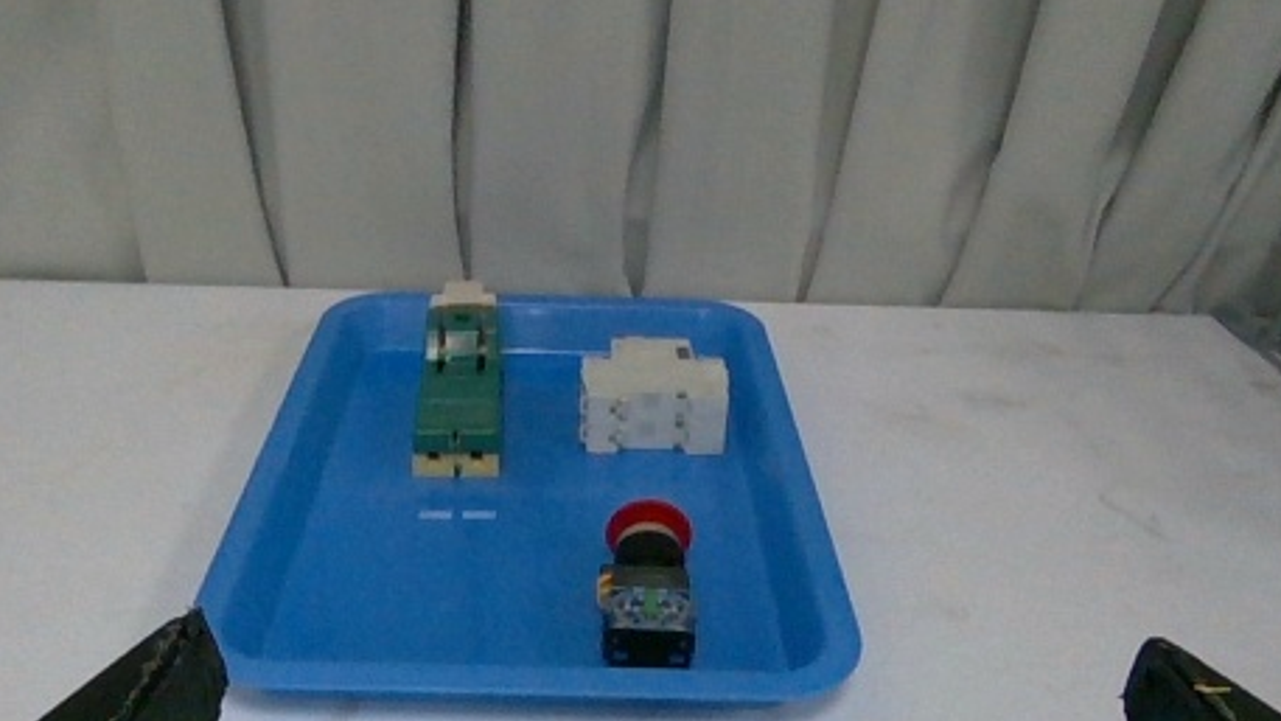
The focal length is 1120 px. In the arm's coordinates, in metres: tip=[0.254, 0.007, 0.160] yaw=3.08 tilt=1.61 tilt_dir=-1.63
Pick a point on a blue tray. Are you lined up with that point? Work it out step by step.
Blue tray: at (362, 584)
Going straight down, the gripper lands: below the image
Gap right in the image ≈ -0.087 m
Gap up in the image ≈ 0.323 m
Image right, in the arm's axes = (cos(yaw), sin(yaw)) = (cos(3.08), sin(3.08)) = (-0.998, 0.062)
Image up, in the arm's axes = (-sin(yaw), cos(yaw)) = (-0.062, -0.998)
Move = gap right * image right + gap up * image up = -0.087 * (-0.998, 0.062) + 0.323 * (-0.062, -0.998) = (0.067, -0.328) m
Goal = tip + move = (0.254, 0.007) + (0.067, -0.328) = (0.321, -0.321) m
Distance to move = sqrt(0.067^2 + (-0.328)^2) = 0.335 m
Lined up (within 0.02 m)? 0.335 >= 0.02, so no
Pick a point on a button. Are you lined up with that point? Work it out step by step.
Button: at (643, 579)
Going straight down, the gripper lands: below the image
Gap right in the image ≈ 0.034 m
Gap up in the image ≈ 0.288 m
Image right, in the arm's axes = (cos(yaw), sin(yaw)) = (cos(3.08), sin(3.08)) = (-0.998, 0.062)
Image up, in the arm's axes = (-sin(yaw), cos(yaw)) = (-0.062, -0.998)
Move = gap right * image right + gap up * image up = 0.034 * (-0.998, 0.062) + 0.288 * (-0.062, -0.998) = (-0.052, -0.285) m
Goal = tip + move = (0.254, 0.007) + (-0.052, -0.285) = (0.202, -0.278) m
Distance to move = sqrt((-0.052)^2 + (-0.285)^2) = 0.290 m
Lined up (within 0.02 m)? 0.290 >= 0.02, so no
